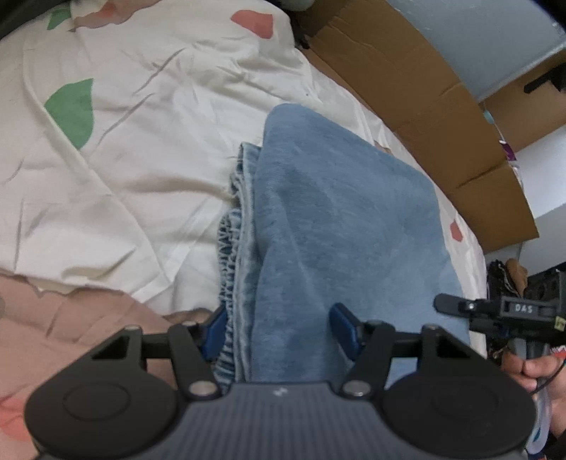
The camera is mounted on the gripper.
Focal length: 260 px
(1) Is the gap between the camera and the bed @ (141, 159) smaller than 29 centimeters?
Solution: Yes.
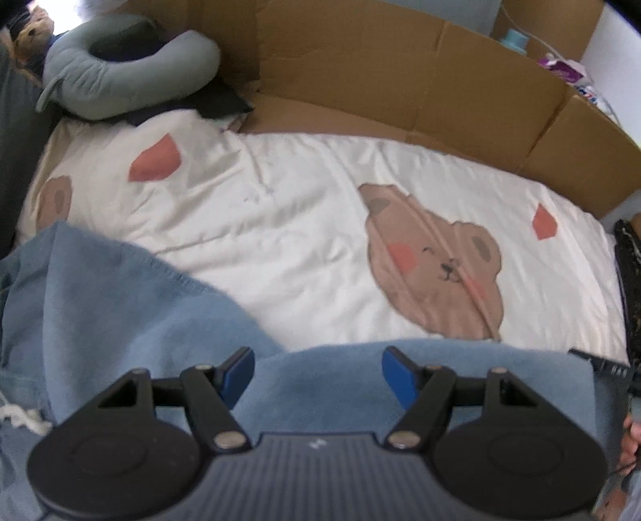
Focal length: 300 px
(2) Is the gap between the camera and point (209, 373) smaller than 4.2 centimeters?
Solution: No.
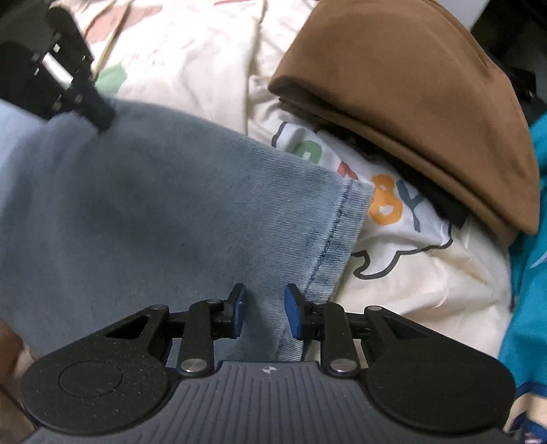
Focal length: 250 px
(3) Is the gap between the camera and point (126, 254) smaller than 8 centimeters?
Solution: No.
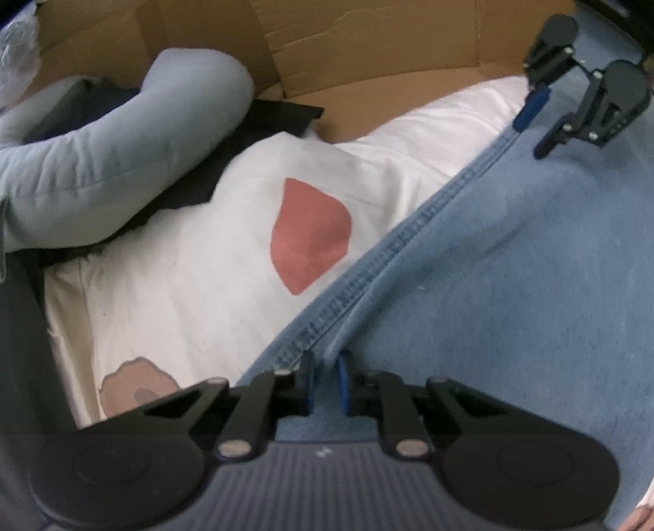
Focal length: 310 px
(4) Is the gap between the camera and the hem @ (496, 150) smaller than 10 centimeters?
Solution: No.
